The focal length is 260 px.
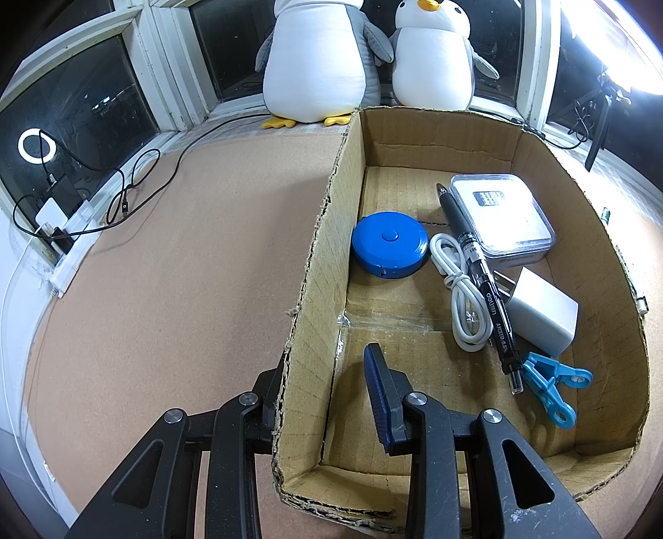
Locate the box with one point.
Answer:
[319, 265]

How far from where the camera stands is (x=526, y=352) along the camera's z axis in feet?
0.364

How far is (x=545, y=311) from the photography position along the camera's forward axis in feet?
0.331

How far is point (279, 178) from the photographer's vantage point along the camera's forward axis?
0.802 ft

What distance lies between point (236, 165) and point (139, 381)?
0.263 metres

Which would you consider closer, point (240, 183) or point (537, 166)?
point (537, 166)

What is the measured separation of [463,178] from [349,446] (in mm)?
188

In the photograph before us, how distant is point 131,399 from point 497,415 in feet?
0.730

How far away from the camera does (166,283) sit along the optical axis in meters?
0.188

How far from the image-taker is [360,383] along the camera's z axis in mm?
124

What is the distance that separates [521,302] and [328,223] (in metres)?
0.109

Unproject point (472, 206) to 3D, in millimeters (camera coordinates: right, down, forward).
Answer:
(94, -51, 147)

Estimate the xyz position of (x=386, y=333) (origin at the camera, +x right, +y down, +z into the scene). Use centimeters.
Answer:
(3.0, 2.8, 13.8)

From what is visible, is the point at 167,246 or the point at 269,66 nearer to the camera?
the point at 167,246

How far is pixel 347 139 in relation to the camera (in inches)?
5.91

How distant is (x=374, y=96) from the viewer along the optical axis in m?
0.297

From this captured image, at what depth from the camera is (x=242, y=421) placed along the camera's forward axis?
6.7 centimetres

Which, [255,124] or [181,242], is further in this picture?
[255,124]
